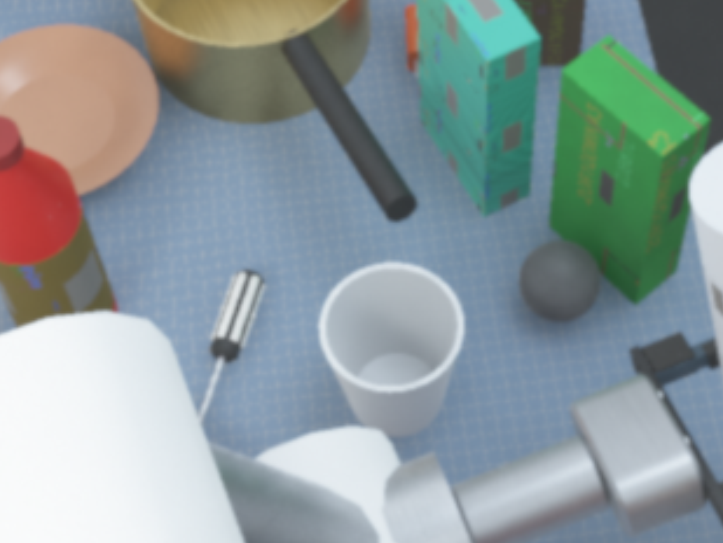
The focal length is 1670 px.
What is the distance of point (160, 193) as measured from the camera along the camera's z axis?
1.16m

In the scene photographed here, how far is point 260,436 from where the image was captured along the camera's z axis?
1.06 m

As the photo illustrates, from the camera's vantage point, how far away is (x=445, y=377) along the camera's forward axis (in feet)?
3.28

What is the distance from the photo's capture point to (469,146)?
109.3 cm

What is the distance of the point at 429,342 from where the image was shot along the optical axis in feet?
3.47

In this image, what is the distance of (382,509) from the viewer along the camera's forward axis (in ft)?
2.78
